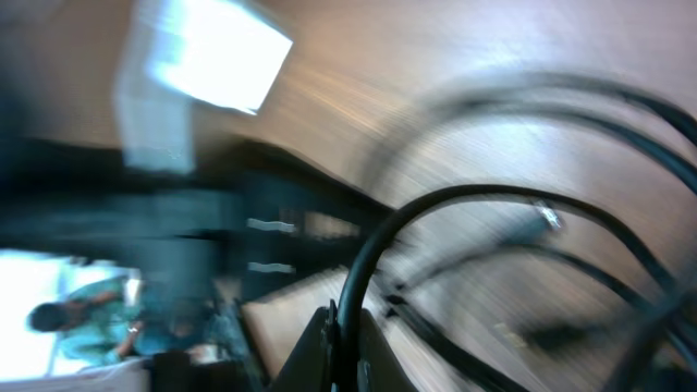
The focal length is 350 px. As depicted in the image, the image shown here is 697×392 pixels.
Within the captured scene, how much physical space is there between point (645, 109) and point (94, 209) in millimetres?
275

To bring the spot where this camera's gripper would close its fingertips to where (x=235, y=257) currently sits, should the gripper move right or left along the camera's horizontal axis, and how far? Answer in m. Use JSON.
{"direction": "left", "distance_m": 0.045}

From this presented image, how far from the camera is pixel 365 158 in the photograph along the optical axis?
372 millimetres

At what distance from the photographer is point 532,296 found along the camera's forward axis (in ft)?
0.74

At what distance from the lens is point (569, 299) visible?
21.1cm

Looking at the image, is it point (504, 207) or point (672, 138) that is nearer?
point (672, 138)

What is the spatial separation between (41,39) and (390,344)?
766mm

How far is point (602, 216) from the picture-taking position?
0.20m

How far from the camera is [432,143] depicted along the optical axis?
12.01 inches

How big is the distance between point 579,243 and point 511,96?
11.1 centimetres

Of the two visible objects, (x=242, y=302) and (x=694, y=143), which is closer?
(x=242, y=302)

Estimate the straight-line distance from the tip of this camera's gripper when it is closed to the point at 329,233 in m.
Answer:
0.07

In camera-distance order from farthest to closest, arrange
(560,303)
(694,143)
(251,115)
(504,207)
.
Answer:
(251,115), (504,207), (560,303), (694,143)

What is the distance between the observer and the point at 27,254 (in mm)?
144

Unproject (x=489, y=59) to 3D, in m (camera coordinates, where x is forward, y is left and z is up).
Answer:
(0.271, -0.112, 0.105)

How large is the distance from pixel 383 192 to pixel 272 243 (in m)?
0.21

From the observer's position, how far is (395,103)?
0.35 meters

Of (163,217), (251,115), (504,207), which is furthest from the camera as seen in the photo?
(251,115)

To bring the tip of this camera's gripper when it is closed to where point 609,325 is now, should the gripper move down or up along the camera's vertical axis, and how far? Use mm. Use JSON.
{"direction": "down", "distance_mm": 37}

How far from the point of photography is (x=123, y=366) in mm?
402

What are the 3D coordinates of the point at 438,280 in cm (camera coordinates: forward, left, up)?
(28.4, -7.5, -6.9)

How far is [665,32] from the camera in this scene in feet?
0.62

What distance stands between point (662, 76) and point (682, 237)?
86mm

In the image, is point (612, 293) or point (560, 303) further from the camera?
point (560, 303)

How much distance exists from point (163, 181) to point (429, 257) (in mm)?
224

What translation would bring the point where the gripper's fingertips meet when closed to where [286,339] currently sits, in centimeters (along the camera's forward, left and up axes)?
(35.9, 7.4, -15.1)

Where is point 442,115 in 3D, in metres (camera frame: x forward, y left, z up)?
(0.300, -0.083, 0.067)
